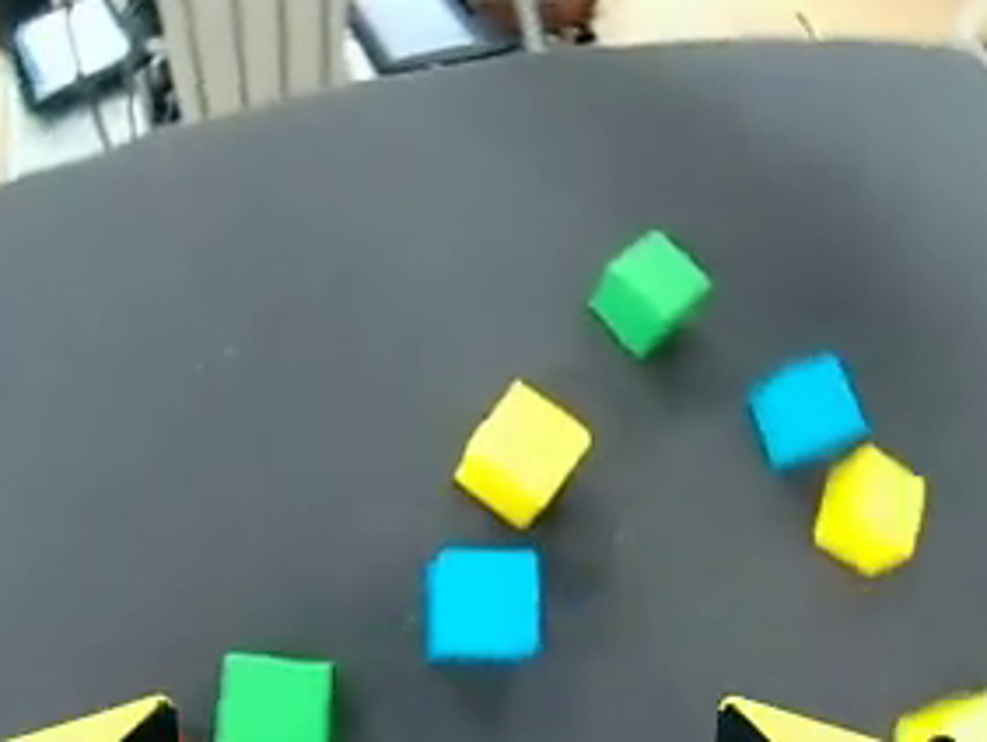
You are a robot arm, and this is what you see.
Prompt: Distance of the green cube at x=649, y=285 from the lens, in cm? No need to be exact.
Response: 26 cm

Prompt: I'm about to grab the green cube at x=649, y=285. How wide is it, in cm? No need to be exact.
Response: 4 cm

